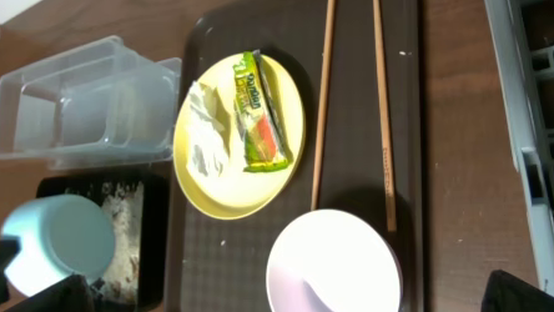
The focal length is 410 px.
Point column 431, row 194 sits 13.2 in from the camera.
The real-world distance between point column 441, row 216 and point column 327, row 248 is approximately 4.0 in.
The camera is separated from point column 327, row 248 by 14.3 in.
